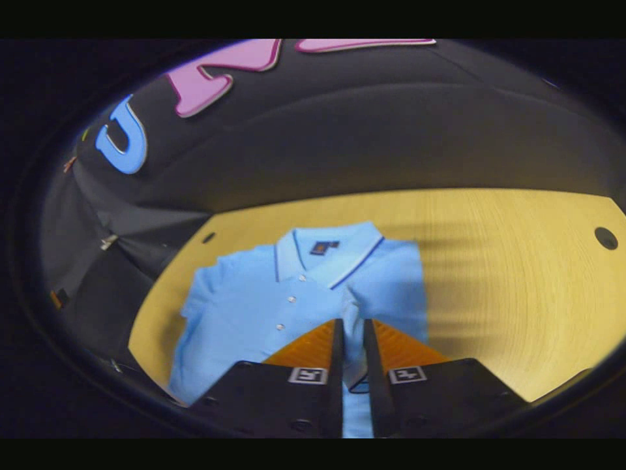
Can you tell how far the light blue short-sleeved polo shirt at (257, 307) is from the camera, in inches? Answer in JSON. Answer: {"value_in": 11.3}
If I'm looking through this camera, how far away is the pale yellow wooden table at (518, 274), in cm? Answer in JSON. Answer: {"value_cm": 15.2}
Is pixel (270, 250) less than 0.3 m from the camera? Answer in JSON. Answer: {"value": false}
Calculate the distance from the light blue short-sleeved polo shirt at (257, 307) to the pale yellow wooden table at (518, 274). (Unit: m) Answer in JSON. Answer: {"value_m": 0.357}
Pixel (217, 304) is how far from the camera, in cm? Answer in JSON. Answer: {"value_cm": 32.8}
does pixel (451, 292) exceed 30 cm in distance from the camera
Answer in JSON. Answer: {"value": false}
